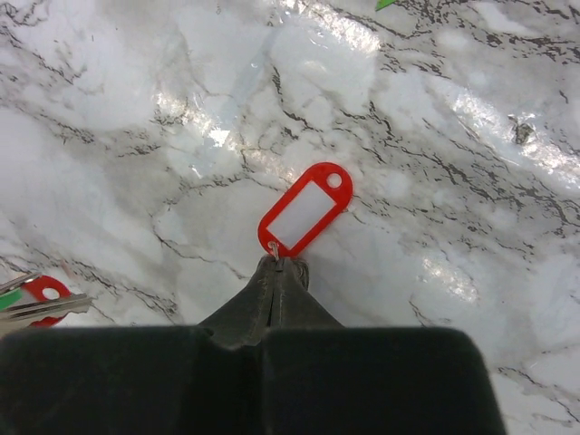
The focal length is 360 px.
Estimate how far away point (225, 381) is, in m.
0.05
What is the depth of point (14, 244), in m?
0.21
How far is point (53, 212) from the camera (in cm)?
19.1
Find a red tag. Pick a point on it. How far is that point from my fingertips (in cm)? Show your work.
Where the fingertips would meet: pixel (277, 266), depth ≈ 14.9 cm
Red tag: pixel (321, 194), depth ≈ 14.9 cm
Forward = object depth - fingertip depth = 14.9 - 14.9 = 0.0 cm
Right of the fingertips ≈ 1.8 cm
Down from the fingertips ≈ -3.0 cm
Straight-line distance = √(forward² + right² + down²) = √(0.0² + 1.8² + (-3.0)²) = 3.5 cm
